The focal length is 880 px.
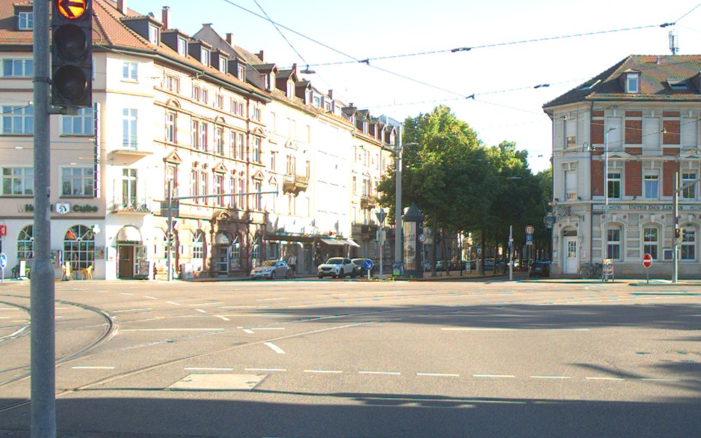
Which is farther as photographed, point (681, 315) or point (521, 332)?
point (681, 315)

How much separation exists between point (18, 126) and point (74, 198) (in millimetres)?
5920

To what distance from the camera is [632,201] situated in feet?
186

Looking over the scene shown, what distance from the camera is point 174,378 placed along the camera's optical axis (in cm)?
996

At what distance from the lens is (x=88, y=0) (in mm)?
6292

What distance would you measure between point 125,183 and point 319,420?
53446 mm

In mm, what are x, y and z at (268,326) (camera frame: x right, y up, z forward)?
(-1562, -1956, 16798)

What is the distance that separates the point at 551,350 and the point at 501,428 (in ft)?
20.7

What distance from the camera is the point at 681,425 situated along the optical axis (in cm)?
764

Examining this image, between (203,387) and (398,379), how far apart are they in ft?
7.26

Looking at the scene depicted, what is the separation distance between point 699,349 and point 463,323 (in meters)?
5.20

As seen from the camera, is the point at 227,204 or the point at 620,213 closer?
the point at 620,213

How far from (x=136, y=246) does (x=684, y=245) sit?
36704 mm

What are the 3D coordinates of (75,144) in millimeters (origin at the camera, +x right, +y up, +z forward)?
(-17769, 4586, 58583)

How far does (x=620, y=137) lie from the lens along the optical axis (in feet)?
188

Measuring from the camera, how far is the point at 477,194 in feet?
228

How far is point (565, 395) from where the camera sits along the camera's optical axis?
9153mm

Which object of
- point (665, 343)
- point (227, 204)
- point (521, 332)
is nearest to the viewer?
point (665, 343)

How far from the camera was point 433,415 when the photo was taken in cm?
802

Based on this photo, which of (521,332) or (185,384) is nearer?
(185,384)

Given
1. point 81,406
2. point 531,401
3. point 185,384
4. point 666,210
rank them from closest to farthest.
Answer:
point 81,406
point 531,401
point 185,384
point 666,210

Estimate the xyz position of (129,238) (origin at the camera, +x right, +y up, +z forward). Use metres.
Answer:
(-14.34, -1.24, 58.19)

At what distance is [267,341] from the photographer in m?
14.1
